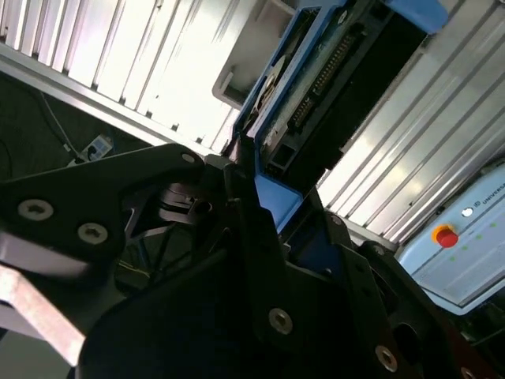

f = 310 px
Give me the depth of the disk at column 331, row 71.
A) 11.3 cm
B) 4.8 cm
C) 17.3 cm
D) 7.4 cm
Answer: A
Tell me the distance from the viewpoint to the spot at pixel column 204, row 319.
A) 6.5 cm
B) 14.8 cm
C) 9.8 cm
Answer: A
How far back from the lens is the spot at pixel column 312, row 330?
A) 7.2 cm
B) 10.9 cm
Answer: A
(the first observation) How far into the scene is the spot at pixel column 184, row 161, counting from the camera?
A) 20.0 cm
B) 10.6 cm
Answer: B
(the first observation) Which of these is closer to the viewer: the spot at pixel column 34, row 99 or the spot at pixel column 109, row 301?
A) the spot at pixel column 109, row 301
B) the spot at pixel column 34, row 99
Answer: A
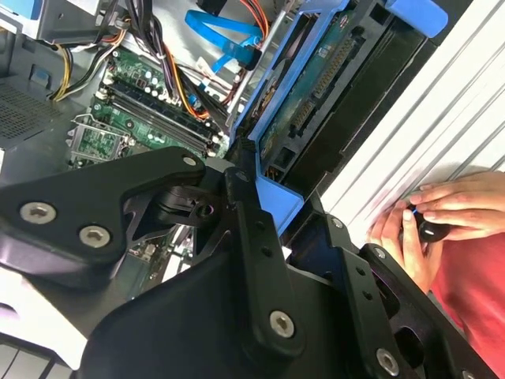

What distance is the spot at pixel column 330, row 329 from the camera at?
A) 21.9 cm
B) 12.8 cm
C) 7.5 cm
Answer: C
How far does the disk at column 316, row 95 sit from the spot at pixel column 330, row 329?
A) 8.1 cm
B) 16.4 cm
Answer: A
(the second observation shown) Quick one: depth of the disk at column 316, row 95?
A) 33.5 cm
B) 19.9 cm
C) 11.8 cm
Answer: C
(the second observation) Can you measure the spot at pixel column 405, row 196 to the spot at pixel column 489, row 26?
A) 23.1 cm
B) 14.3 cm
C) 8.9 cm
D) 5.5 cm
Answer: A
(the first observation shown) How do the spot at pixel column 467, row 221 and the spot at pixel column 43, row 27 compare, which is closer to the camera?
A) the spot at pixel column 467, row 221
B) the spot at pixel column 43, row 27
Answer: B
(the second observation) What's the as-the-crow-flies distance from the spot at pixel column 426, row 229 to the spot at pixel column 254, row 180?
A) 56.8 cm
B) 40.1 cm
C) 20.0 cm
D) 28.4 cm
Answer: B
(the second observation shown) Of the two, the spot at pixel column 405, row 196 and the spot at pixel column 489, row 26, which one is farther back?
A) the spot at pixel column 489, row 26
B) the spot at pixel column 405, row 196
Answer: B
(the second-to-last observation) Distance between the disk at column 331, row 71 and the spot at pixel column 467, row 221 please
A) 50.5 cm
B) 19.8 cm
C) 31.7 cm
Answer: A
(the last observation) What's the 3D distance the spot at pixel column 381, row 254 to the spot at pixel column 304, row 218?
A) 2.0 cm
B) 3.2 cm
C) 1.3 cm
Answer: B
